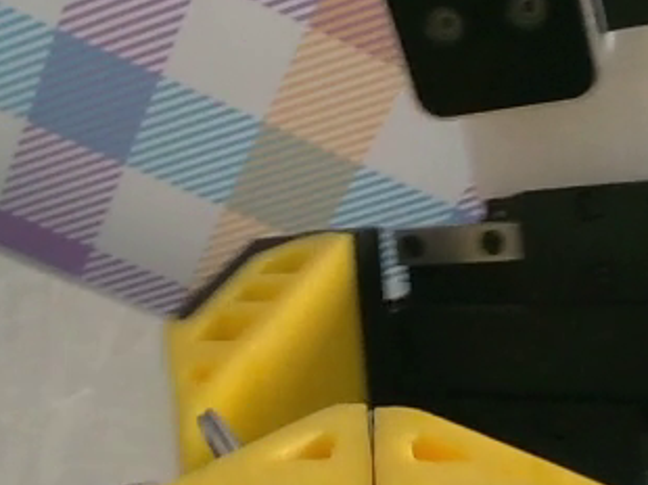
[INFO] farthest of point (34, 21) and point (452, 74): Point (34, 21)
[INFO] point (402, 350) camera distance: 191 mm
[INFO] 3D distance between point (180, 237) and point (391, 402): 554 mm
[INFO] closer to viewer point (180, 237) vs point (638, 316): Point (638, 316)
